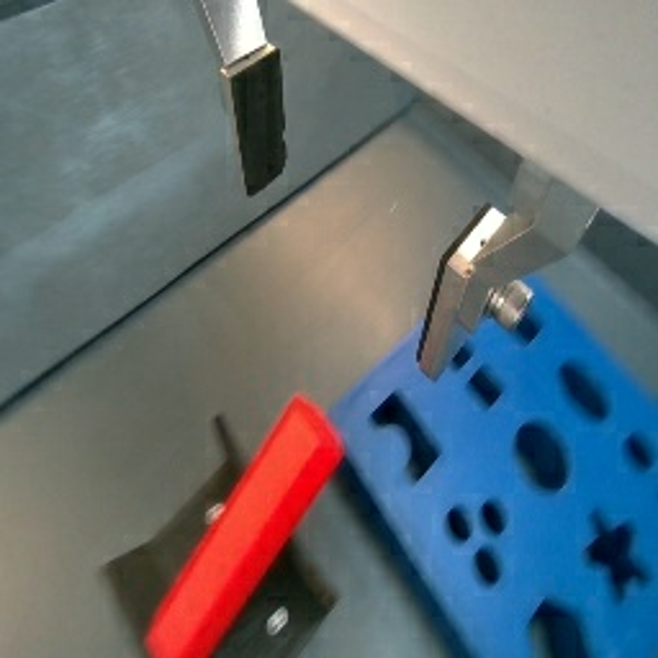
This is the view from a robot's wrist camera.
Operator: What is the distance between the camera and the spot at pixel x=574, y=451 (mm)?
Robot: 311 mm
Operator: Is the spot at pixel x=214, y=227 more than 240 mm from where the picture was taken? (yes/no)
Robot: yes
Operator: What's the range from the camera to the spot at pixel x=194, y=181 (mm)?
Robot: 404 mm
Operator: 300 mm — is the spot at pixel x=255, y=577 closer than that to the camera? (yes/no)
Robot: yes
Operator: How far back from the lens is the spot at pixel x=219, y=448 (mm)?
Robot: 341 mm
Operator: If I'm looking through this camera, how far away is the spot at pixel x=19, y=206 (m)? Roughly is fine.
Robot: 0.33 m
